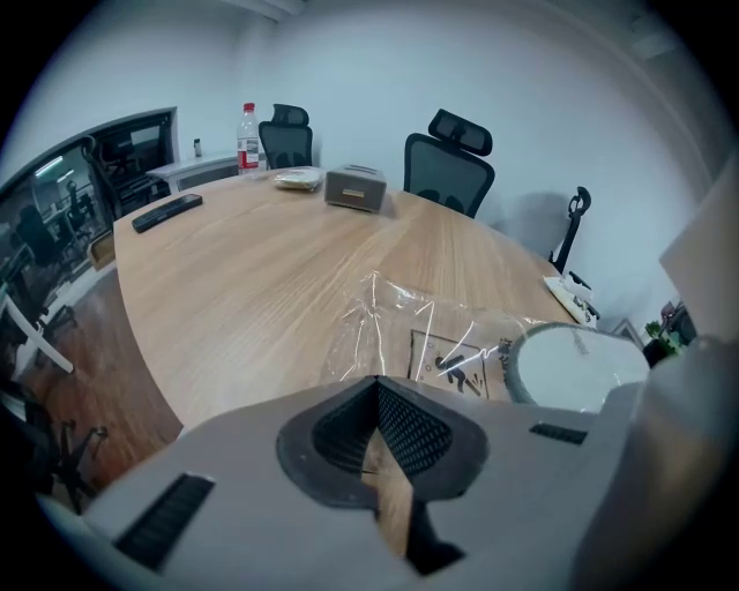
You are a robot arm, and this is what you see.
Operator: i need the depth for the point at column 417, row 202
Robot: about 0.526 meters
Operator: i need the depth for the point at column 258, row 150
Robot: about 0.380 meters
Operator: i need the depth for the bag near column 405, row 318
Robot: about 0.156 meters
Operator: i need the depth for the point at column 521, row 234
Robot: about 1.103 meters
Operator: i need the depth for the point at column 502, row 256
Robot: about 0.367 meters
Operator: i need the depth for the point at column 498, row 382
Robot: about 0.123 meters
